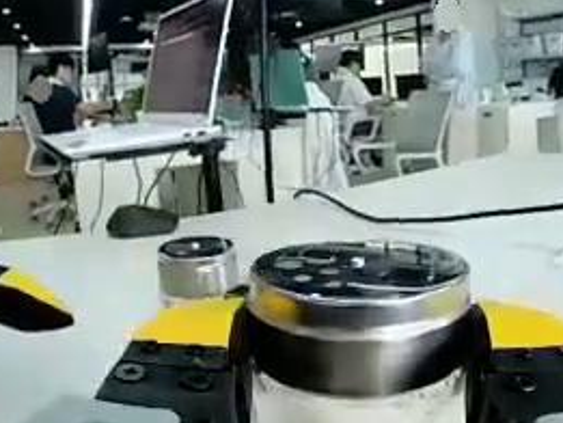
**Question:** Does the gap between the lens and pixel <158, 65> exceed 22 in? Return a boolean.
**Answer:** true

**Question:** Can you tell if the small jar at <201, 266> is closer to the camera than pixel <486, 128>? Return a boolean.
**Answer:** true

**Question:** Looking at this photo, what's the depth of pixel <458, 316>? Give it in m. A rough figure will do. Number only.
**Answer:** 0.09

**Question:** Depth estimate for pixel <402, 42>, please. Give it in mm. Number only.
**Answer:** 5471

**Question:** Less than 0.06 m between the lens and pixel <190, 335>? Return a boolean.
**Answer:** false

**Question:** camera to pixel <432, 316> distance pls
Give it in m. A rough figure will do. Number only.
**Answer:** 0.09

